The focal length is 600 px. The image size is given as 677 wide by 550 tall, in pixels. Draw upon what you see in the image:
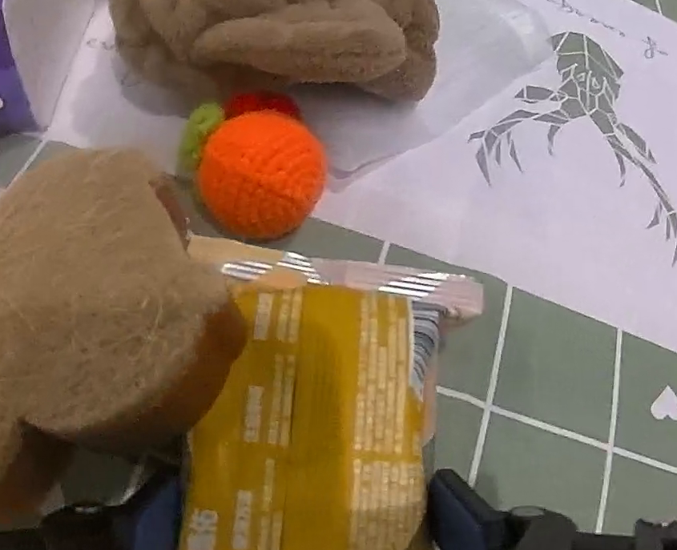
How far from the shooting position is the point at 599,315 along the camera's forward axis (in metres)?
0.21

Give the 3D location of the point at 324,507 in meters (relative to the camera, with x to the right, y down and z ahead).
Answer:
(-0.003, 0.050, 0.123)

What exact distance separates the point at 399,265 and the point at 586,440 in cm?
8.6

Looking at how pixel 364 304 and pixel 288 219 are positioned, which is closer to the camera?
pixel 364 304

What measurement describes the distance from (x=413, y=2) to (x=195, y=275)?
6.25 inches

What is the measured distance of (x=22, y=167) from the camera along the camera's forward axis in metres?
0.21

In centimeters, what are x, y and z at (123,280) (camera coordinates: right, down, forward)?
(-4.7, 0.1, 12.8)

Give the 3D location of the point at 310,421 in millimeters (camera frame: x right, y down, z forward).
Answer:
(-6, 33, 132)

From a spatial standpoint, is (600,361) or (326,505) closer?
(326,505)

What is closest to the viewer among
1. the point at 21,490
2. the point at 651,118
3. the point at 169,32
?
the point at 21,490

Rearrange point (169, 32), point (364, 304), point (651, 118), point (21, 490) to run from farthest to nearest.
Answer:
point (651, 118) → point (169, 32) → point (364, 304) → point (21, 490)

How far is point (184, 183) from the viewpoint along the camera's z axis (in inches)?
8.33

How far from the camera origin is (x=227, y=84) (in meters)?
0.20

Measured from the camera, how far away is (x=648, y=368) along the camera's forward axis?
0.20 metres

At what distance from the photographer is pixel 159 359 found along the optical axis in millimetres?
119

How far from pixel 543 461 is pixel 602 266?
0.284 feet

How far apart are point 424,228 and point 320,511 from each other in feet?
0.40

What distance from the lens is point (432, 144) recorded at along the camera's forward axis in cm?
24.2

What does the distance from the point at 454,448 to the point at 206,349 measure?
0.287ft

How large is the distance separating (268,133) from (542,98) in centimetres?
15.6

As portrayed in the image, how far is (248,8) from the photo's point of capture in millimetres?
184

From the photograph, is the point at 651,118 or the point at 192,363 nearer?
the point at 192,363

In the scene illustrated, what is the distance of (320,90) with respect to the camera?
0.801 feet
